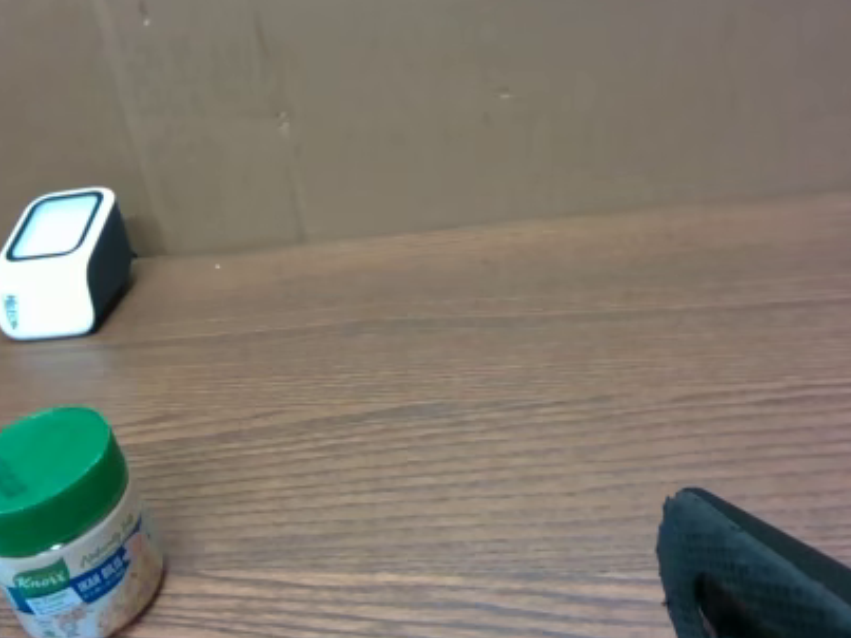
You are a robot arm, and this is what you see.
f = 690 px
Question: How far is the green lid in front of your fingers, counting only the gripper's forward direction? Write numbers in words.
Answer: Six inches.

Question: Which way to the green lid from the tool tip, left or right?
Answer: Left.

